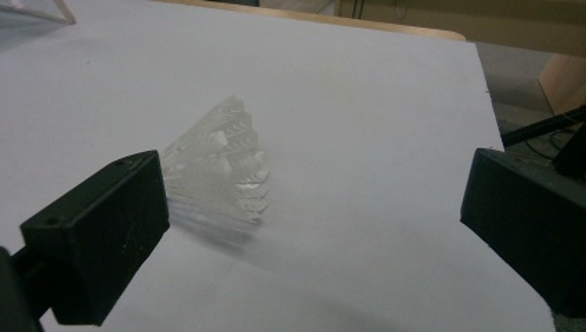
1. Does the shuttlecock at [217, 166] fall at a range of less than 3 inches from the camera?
no
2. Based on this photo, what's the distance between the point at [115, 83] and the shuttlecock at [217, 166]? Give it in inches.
8 inches
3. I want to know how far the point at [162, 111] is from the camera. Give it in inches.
10 inches
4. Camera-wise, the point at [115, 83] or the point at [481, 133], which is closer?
the point at [481, 133]
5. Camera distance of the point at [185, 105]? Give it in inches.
10 inches
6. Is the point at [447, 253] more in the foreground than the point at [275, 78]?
yes
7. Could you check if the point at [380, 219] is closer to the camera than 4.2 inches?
no
